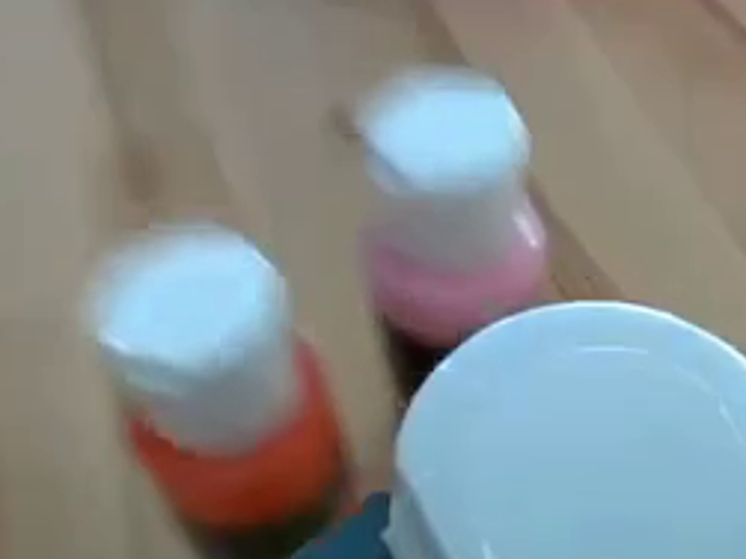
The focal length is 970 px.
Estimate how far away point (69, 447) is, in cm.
24.3
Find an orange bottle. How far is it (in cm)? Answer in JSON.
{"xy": [233, 429], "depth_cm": 14.5}
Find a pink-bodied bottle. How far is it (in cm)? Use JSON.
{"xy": [453, 236], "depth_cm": 16.0}
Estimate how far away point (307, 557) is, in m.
0.087
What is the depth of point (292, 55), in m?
0.339
